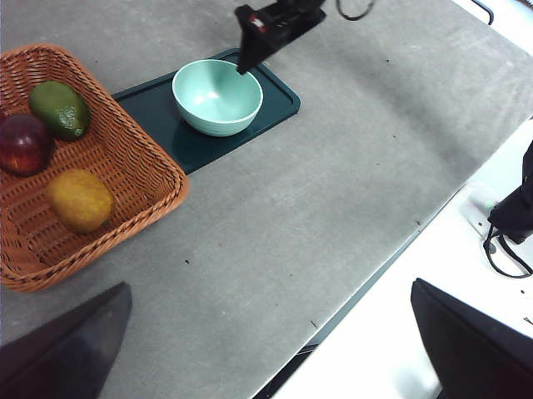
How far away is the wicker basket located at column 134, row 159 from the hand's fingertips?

approx. 0.370 m

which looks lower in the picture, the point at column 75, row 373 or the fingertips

the point at column 75, row 373

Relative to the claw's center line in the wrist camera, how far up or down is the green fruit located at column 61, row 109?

up: 0.016 m

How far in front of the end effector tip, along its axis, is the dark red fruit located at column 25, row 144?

approx. 0.289 m

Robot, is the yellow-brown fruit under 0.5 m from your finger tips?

yep

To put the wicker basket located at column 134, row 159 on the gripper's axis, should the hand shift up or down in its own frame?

down

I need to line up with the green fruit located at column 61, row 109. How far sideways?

left: 0.243 m

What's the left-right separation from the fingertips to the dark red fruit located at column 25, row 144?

left: 0.261 m

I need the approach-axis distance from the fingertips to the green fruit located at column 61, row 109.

approx. 0.338 m

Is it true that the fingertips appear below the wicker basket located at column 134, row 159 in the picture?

yep

